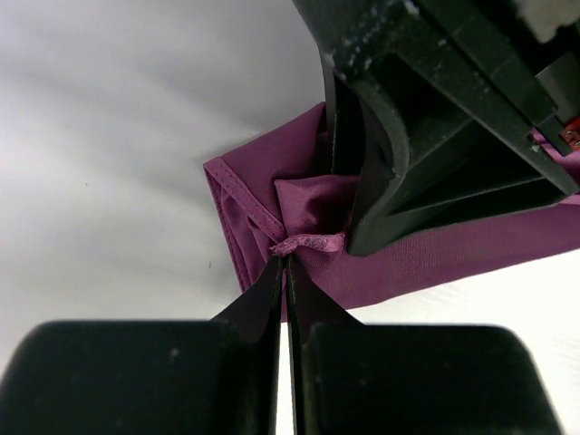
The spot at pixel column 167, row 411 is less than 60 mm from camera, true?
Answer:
yep
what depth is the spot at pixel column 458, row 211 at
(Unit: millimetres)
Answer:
127 mm
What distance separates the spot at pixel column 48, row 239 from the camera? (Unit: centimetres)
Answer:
16.4 cm
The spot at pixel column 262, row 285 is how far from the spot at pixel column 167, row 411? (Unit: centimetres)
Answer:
7.8 cm
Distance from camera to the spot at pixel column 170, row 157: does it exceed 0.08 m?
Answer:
yep
